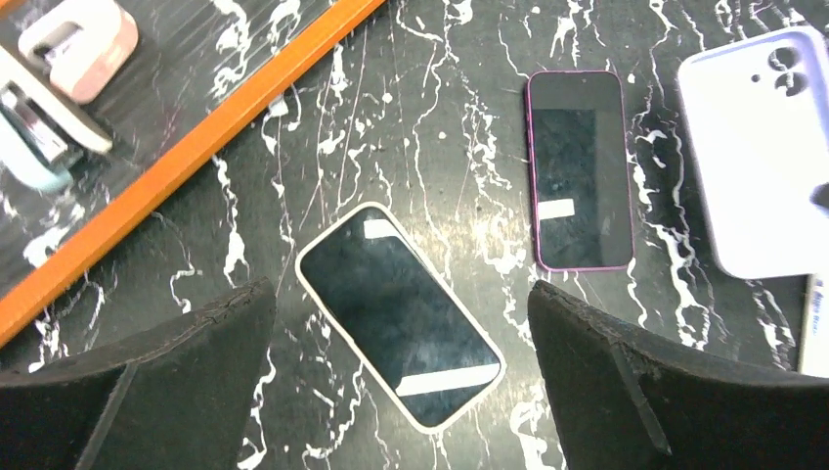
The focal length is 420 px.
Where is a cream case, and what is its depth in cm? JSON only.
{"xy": [399, 313], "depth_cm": 28.3}
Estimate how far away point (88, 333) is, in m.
0.282
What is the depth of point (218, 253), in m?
0.292
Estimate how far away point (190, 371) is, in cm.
9.1
